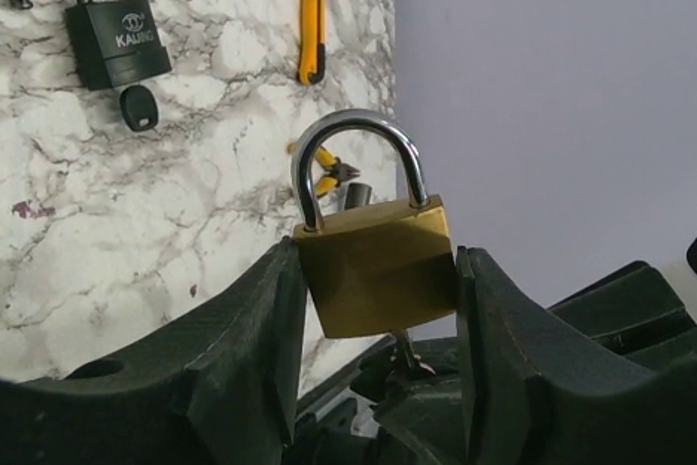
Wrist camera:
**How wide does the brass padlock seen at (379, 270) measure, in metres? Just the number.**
0.036

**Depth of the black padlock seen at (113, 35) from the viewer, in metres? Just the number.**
0.333

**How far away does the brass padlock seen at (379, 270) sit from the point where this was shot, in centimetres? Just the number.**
14.2

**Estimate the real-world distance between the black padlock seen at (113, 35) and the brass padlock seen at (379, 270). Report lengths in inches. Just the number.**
10.7

